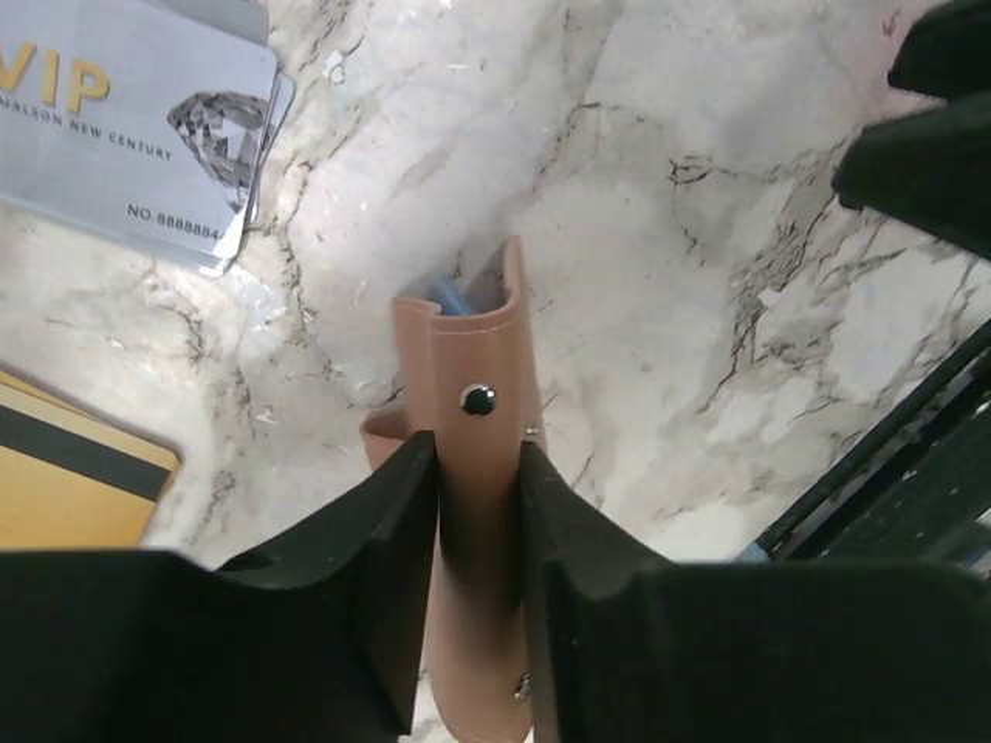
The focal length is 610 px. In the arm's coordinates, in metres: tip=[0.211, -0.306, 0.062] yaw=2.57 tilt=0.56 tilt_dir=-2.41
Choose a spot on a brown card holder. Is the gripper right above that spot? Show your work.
Brown card holder: pixel (473, 393)
Going straight down, the gripper lands at: (473, 455)
Gap right in the picture ≈ -0.002 m
Gap up in the picture ≈ 0.026 m
Picture right, in the arm's axes = (cos(yaw), sin(yaw)) = (cos(2.57), sin(2.57)) = (-0.841, 0.541)
Picture up, in the arm's axes = (-sin(yaw), cos(yaw)) = (-0.541, -0.841)
Move = gap right × picture right + gap up × picture up = -0.002 × (-0.841, 0.541) + 0.026 × (-0.541, -0.841) = (-0.012, -0.023) m
Goal = tip + move = (0.211, -0.306) + (-0.012, -0.023) = (0.199, -0.329) m
Distance to move = √((-0.012)² + (-0.023)²) = 0.026 m
Lined up (within 0.02 m)? 0.026 ≥ 0.02, so no
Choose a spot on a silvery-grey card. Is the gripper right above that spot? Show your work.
Silvery-grey card: pixel (135, 107)
Going straight down, the gripper lands at: (473, 455)
Gap right in the picture ≈ -0.078 m
Gap up in the picture ≈ 0.082 m
Picture right, in the arm's axes = (cos(yaw), sin(yaw)) = (cos(2.57), sin(2.57)) = (-0.841, 0.541)
Picture up, in the arm's axes = (-sin(yaw), cos(yaw)) = (-0.541, -0.841)
Move = gap right × picture right + gap up × picture up = -0.078 × (-0.841, 0.541) + 0.082 × (-0.541, -0.841) = (0.021, -0.111) m
Goal = tip + move = (0.211, -0.306) + (0.021, -0.111) = (0.232, -0.417) m
Distance to move = √(0.021² + (-0.111)²) = 0.113 m
Lined up (within 0.02 m)? 0.113 ≥ 0.02, so no
